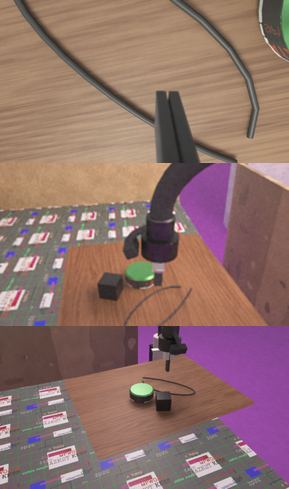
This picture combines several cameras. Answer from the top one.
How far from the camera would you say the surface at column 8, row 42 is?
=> Close to 16.0 cm.
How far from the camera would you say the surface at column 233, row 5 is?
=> Close to 15.3 cm.
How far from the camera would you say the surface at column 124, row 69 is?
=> Close to 16.8 cm.
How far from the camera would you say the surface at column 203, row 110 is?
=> Close to 18.0 cm.
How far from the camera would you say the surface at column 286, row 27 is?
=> Close to 12.6 cm.
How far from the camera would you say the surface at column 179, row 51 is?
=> Close to 16.3 cm.
